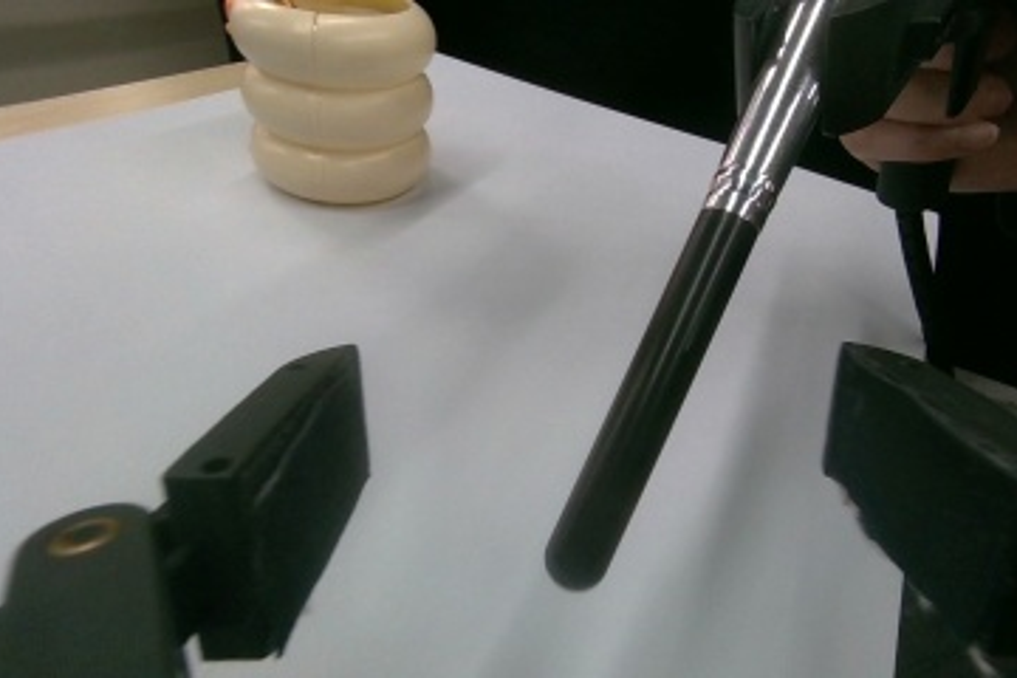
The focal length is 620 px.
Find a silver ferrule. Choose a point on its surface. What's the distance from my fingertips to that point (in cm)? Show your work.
Where the fingertips would meet: at (589, 380), depth ≈ 11.4 cm
Silver ferrule: at (775, 122), depth ≈ 11.8 cm
Ahead = object depth - fingertip depth = 11.8 - 11.4 = 0.4 cm
Right of the fingertips ≈ 3.7 cm
Down from the fingertips ≈ -5.0 cm
Total distance = √(ahead² + right² + down²) = √(0.4² + 3.7² + (-5.0)²) = 6.2 cm
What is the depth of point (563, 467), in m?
0.22
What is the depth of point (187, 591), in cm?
6.6
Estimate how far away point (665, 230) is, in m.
0.38
